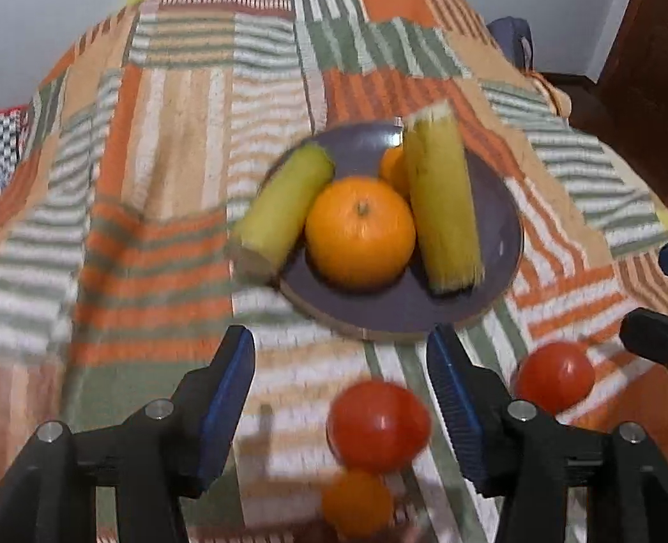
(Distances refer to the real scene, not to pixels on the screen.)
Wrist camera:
straight-line distance point (343, 472) to point (506, 412): 13.5 cm
estimated depth of point (655, 395): 20.0 cm
depth of point (225, 3): 39.2 cm
camera depth of point (506, 412): 7.5 cm
point (343, 472) vs point (415, 66) nearer camera: Point (343, 472)
true distance point (501, 457) to point (225, 3): 52.0 cm
Distance (point (415, 66), point (655, 395)): 42.4 cm
nearest to cam (point (268, 105)|point (501, 457)): Point (501, 457)
